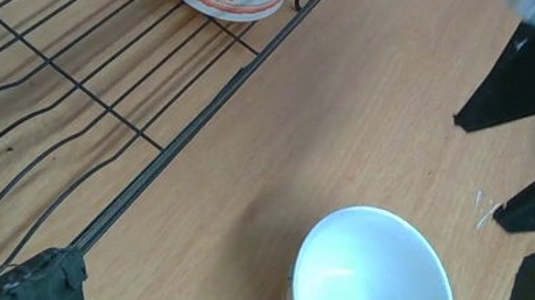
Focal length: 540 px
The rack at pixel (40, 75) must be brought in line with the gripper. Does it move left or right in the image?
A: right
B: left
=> A
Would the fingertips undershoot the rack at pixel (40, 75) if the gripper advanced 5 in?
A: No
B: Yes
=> B
